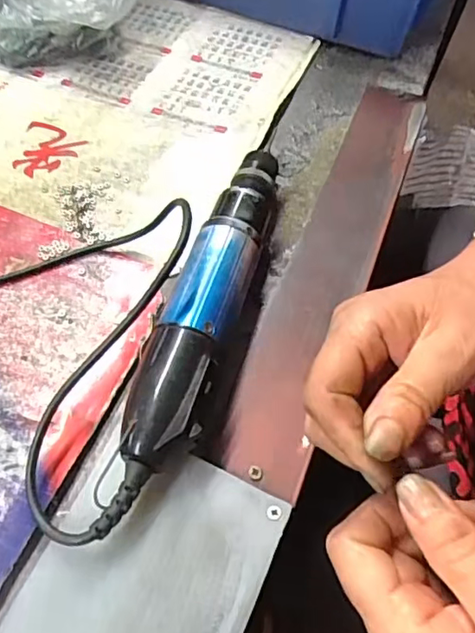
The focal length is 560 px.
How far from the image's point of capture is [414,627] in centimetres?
20.3

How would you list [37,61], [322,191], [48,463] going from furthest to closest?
1. [37,61]
2. [322,191]
3. [48,463]

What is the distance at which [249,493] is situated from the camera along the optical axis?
0.276 m

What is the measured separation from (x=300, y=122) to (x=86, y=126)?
6.32 inches

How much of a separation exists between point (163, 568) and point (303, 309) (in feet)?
0.523

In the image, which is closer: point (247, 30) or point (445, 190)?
point (247, 30)

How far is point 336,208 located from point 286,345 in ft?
0.357

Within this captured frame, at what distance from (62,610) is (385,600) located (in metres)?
0.136

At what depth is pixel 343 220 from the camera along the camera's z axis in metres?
0.370

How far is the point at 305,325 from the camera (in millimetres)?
335

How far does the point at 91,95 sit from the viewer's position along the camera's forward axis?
1.381 ft

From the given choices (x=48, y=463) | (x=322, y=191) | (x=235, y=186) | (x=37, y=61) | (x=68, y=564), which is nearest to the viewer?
(x=68, y=564)

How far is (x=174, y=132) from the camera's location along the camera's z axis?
40.6 cm

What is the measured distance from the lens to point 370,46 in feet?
1.501

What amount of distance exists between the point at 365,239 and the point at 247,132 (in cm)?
12.4

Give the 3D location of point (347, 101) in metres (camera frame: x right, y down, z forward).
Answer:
(0.085, -0.167, 0.432)

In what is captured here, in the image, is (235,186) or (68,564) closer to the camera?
(68,564)

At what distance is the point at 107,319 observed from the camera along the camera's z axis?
327 mm

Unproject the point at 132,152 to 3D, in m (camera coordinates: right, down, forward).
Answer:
(-0.076, -0.118, 0.393)

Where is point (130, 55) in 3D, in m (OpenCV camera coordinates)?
(-0.089, -0.217, 0.447)

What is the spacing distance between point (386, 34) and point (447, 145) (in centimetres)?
75.8

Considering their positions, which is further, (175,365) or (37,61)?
(37,61)

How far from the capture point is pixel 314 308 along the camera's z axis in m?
0.338
